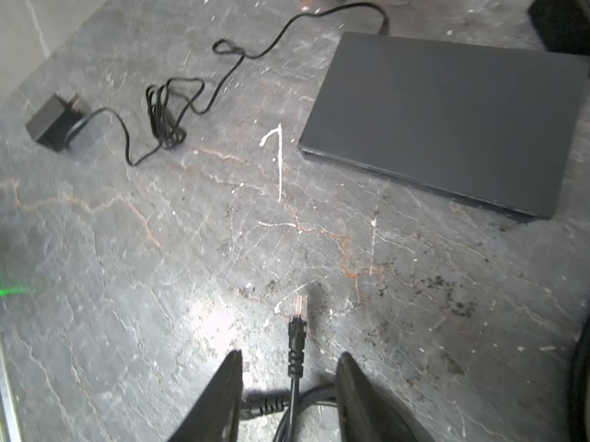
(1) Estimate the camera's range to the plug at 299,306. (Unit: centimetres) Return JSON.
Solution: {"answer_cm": 18.3}
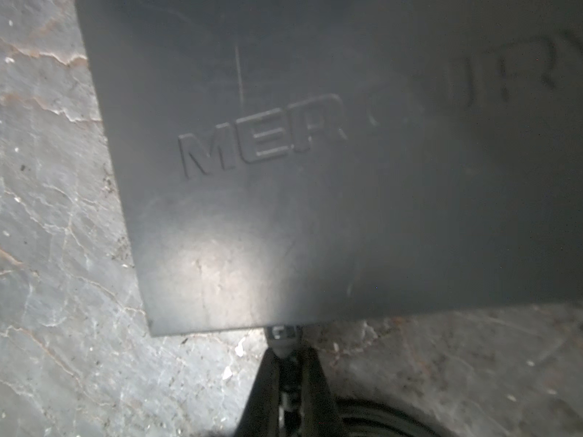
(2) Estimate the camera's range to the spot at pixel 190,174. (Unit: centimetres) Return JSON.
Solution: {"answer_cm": 7.6}
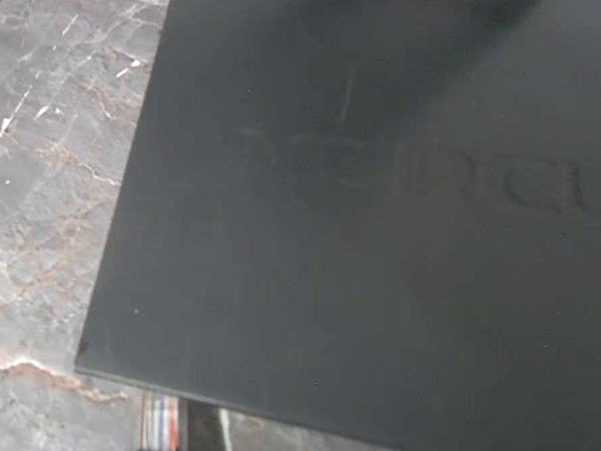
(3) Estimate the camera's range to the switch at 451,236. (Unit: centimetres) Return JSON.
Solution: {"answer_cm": 10.2}
